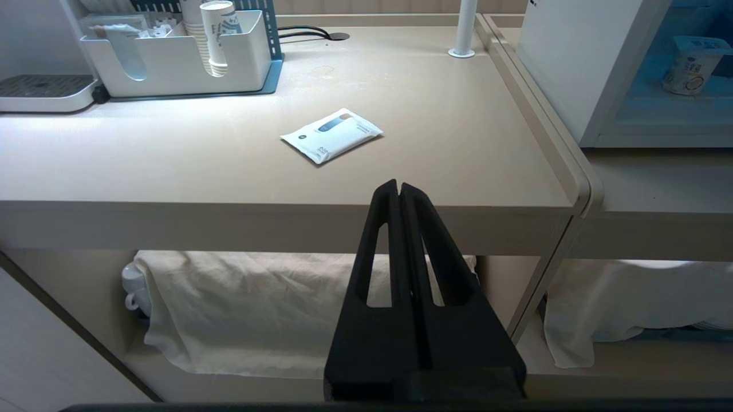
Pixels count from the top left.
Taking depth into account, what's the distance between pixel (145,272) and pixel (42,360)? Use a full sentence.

distance from pixel (145,272) to pixel (42,360) is roughly 323 millimetres

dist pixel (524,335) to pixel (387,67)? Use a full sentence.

Pixel (387,67) lies at a distance from pixel (524,335) of about 668 millimetres.

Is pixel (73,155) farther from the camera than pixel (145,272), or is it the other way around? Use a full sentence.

Between pixel (145,272) and pixel (73,155), the one that lies farther from the camera is pixel (145,272).

